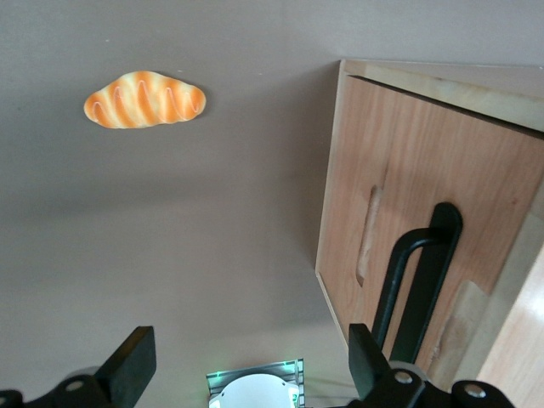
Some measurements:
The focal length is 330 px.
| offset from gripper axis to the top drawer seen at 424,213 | Right 12.9 centimeters / up 3.3 centimeters |
